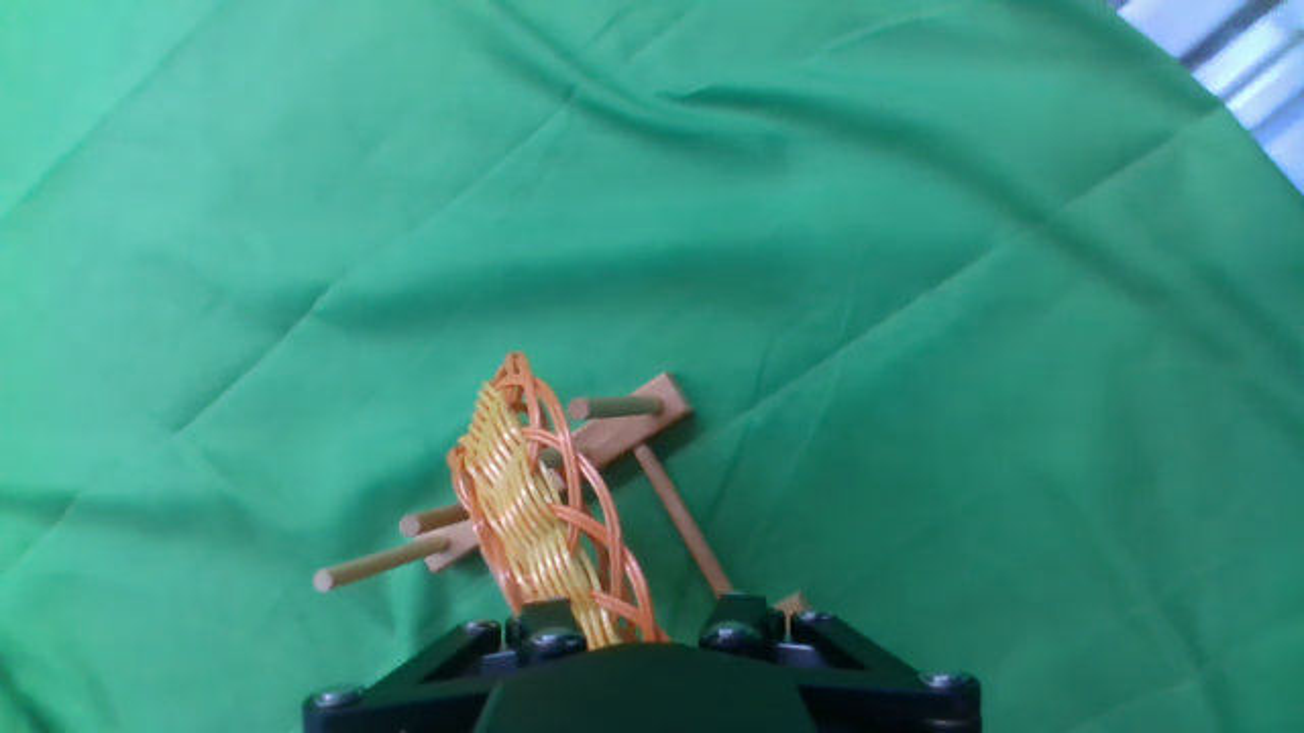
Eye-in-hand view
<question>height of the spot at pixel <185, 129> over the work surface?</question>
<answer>0.0 cm.</answer>
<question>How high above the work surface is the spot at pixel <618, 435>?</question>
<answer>1.6 cm.</answer>
